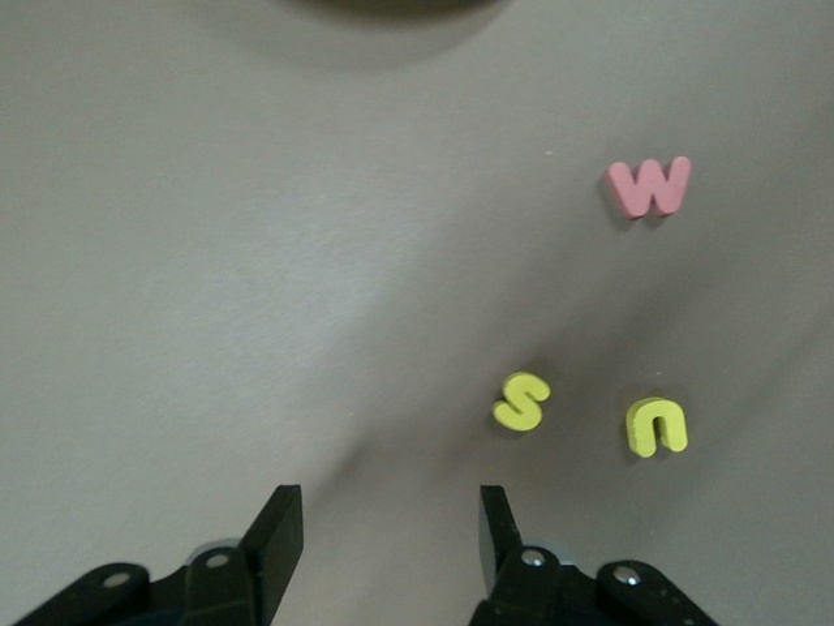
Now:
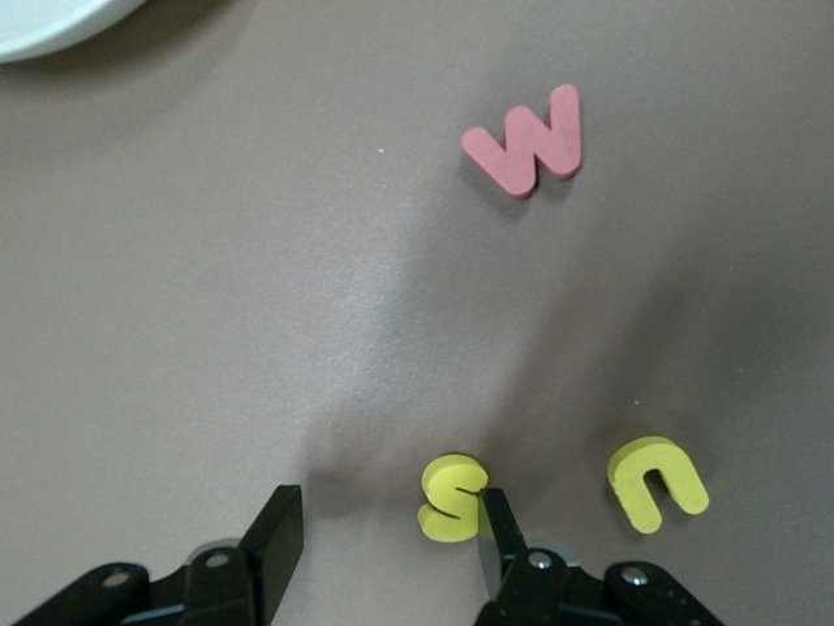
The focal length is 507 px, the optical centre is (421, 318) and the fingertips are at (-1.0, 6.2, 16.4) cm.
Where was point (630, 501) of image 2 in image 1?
[640, 433]
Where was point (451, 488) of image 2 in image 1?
[521, 391]
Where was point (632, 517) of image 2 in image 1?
[638, 444]
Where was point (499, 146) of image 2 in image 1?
[632, 180]
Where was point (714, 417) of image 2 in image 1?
[705, 391]
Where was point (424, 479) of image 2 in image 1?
[503, 382]
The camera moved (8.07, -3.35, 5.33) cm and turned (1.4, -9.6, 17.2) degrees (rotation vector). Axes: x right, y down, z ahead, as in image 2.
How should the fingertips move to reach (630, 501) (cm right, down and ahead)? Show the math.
Same point in image 1: (640, 433)
Lens distortion: small
With the camera's turn undone = (640, 433) rotated by (-1.4, 9.6, -17.2) degrees = (780, 367)
Disparity in x = 780 - 630 = 150 px
Pixels from centre = 780 - 421 = 359 px
Depth = (focal length * move right - pixels from centre * move ahead) / disparity = (507 * 8.07 - 359 * 5.33) / 150 = (4091.49 - 1913.47) / 150 = 2178.02 / 150 = 14.5 cm
Right of the camera = (x - centre x) * depth / focal length = (630 - 421) * 14.5 / 507 = 6.0 cm
Down from the camera = (y - centre y) * depth / focal length = (501 - 318) * 14.5 / 507 = 5.2 cm
From the fingertips = (right, down, depth) - fingertips = (6.0, 5.2, 14.5) - (-1.0, 6.2, 16.4) = (7.0, -1.0, -1.9) cm
Would the fingertips close on that exact spot? no
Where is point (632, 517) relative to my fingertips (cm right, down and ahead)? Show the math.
Same point in image 1: (638, 444)
Lens distortion: small
With the camera's turn undone = (638, 444) rotated by (-1.4, 9.6, -17.2) degrees = (782, 379)
Disparity in x = 782 - 632 = 150 px
Pixels from centre = 782 - 421 = 361 px
Depth = (focal length * move right - pixels from centre * move ahead) / disparity = (507 * 8.07 - 361 * 5.33) / 150 = (4091.49 - 1924.13) / 150 = 2167.36 / 150 = 14.4 cm
Right of the camera = (x - centre x) * depth / focal length = (632 - 421) * 14.4 / 507 = 6.0 cm
Down from the camera = (y - centre y) * depth / focal length = (517 - 318) * 14.4 / 507 = 5.7 cm
From the fingertips = (right, down, depth) - fingertips = (6.0, 5.7, 14.4) - (-1.0, 6.2, 16.4) = (7.0, -0.5, -2.0) cm
Would the fingertips close on that exact spot? no
